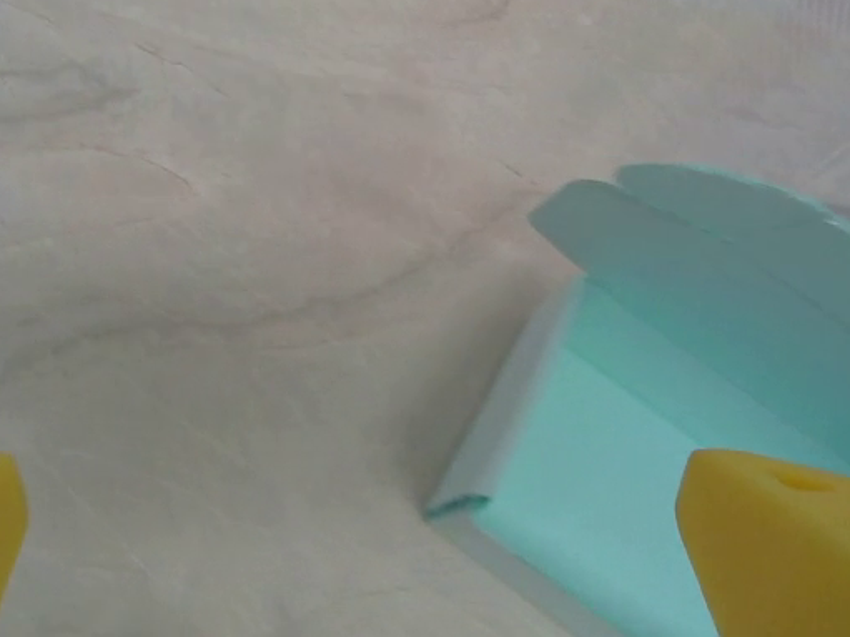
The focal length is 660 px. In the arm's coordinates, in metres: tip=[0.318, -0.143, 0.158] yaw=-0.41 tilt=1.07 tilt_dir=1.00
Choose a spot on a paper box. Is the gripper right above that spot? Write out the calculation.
Paper box: at (722, 325)
Where the gripper would land: (222, 593)
Offset right in the picture ≈ 0.140 m
Offset up in the picture ≈ 0.071 m
Picture right, in the arm's axes = (cos(yaw), sin(yaw)) = (cos(-0.41), sin(-0.41)) = (0.917, -0.399)
Picture up, in the arm's axes = (-sin(yaw), cos(yaw)) = (0.399, 0.917)
Move = offset right · picture right + offset up · picture up = 0.140 · (0.917, -0.399) + 0.071 · (0.399, 0.917) = (0.157, 0.009) m
Target = tip + move = (0.318, -0.143) + (0.157, 0.009) = (0.475, -0.134) m
Length of the move = √(0.157² + 0.009²) = 0.157 m
Lined up (within 0.02 m)? 0.157 ≥ 0.02, so no
